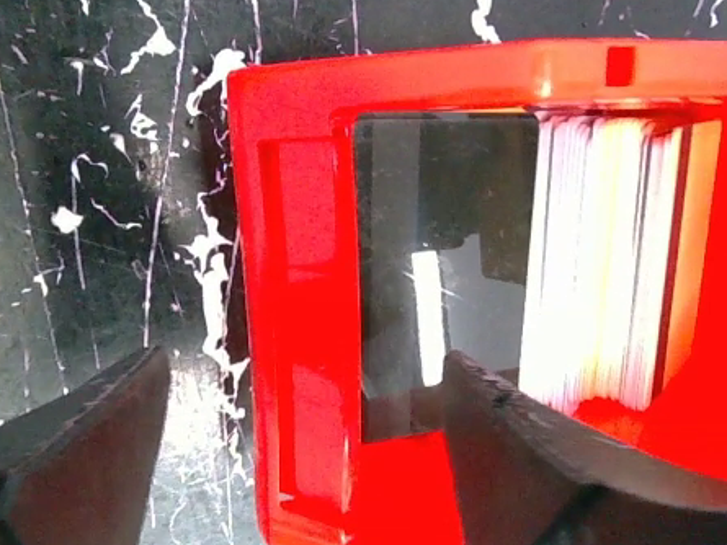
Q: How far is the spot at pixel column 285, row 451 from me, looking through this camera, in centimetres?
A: 15
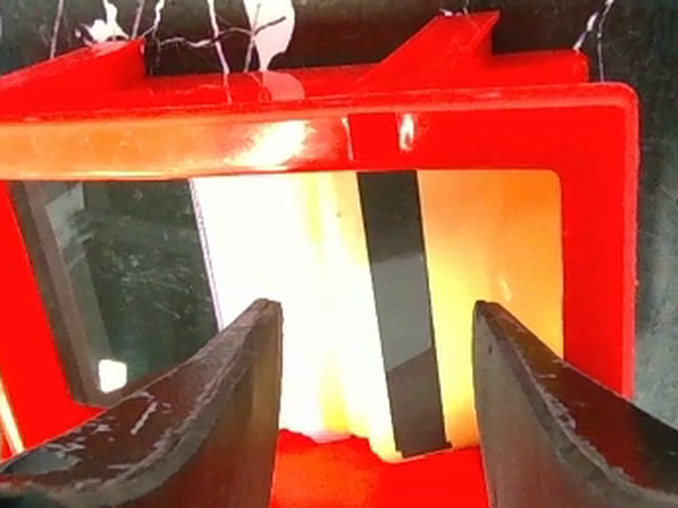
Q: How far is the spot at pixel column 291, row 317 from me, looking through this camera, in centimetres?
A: 19
